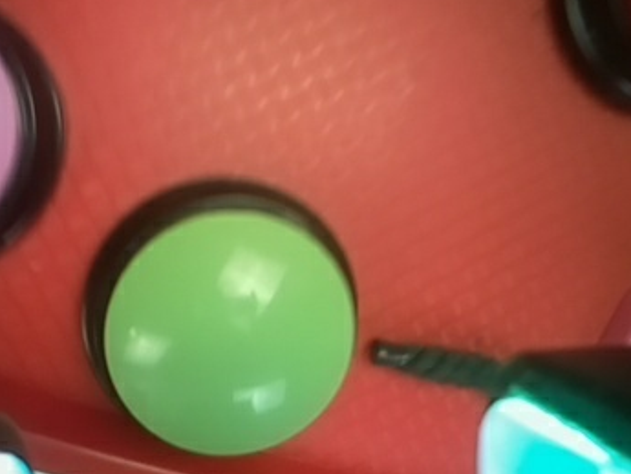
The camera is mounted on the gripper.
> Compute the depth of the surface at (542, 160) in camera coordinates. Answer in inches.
8.7 in, roughly.
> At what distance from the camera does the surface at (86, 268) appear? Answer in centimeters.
Estimated at 18.4 cm.
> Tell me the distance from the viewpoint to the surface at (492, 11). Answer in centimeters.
About 21.2 cm from the camera.
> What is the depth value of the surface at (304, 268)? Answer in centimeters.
It's roughly 16.8 cm from the lens.
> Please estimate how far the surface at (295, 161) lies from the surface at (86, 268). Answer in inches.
About 2.9 in apart.
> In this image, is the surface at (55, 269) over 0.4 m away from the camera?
Nope.
